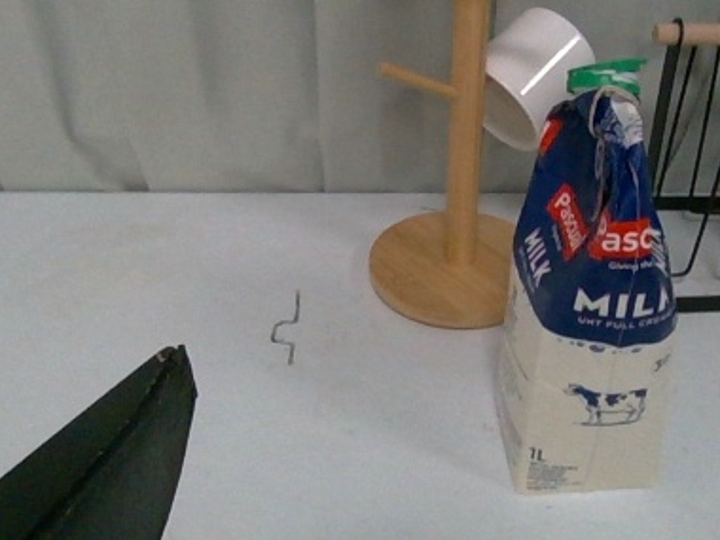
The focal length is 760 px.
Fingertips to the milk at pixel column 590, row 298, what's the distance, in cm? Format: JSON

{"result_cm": 22.2}

